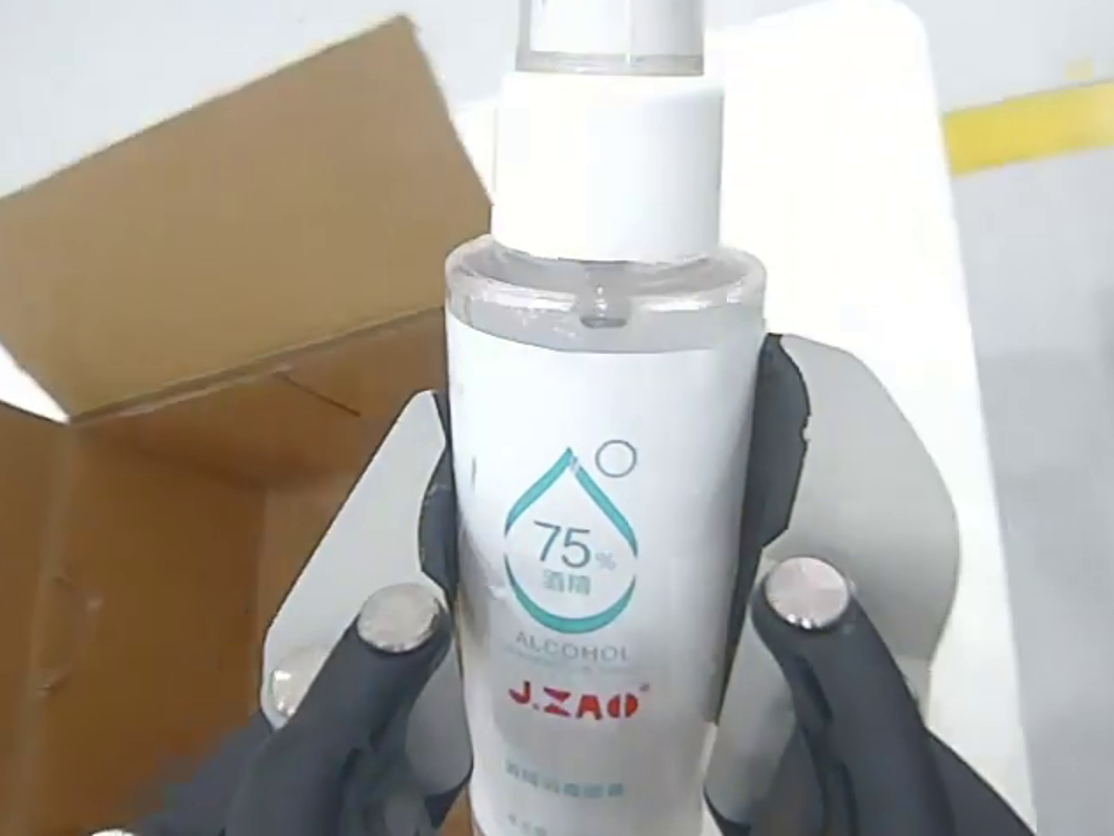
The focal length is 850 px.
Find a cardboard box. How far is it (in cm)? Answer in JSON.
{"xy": [36, 609], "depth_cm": 43.2}
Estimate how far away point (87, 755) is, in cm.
44.3
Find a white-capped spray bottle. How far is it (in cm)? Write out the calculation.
Position in the image: (608, 331)
Edge pixels: (449, 336), (761, 336)
Span in the image = 761 − 449 = 312 px
Real span ≈ 3.8 cm
Distance from the camera = focal length × real span ÷ span in the image = 850 × 3.8 ÷ 312 = 10.4 cm
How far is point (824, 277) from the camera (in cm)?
50.0
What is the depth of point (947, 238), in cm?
47.8
